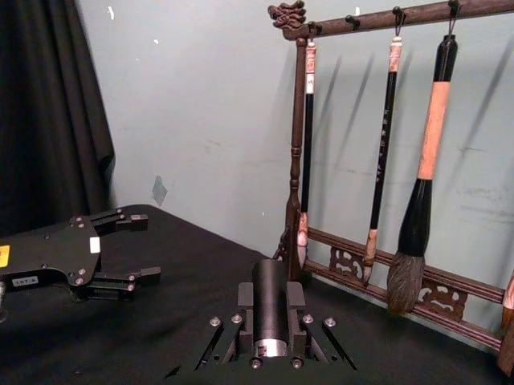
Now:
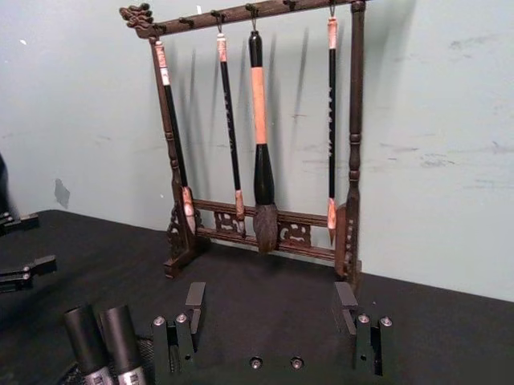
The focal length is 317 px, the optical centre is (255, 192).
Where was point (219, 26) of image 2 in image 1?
[397, 28]
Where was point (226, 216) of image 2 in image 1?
[345, 255]
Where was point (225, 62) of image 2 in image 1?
[395, 73]
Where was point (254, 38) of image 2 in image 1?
[448, 43]
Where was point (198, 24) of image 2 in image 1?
[365, 25]
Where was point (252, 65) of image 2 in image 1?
[436, 78]
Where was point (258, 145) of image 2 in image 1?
[419, 180]
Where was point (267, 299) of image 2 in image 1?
[388, 373]
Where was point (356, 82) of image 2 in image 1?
out of view
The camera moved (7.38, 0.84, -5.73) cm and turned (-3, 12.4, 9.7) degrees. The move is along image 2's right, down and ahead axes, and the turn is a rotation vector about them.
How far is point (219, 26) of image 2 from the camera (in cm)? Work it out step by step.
Match in image 1: (397, 28)
Lens distortion: small
With the camera's turn undone = (397, 28) rotated by (3, -12.4, -9.7) degrees = (295, 2)
Parallax in x = 295 − 219 = 76 px
Pixels from centre = 295 − 255 = 40 px
Depth = (focal length × move right − pixels from centre × move ahead) / parallax = (317 × 7.38 − 40 × (-5.73)) / 76 = (2339.46 − (-229.2)) / 76 = 2568.66 / 76 = 33.8 cm
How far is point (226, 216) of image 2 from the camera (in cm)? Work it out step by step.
Match in image 1: (345, 255)
Lens distortion: small
With the camera's turn undone = (345, 255) rotated by (3, -12.4, -9.7) degrees = (281, 226)
Parallax in x = 281 − 226 = 55 px
Pixels from centre = 281 − 255 = 26 px
Depth = (focal length × move right − pixels from centre × move ahead) / parallax = (317 × 7.38 − 26 × (-5.73)) / 55 = (2339.46 − (-148.98)) / 55 = 2488.44 / 55 = 45.2 cm
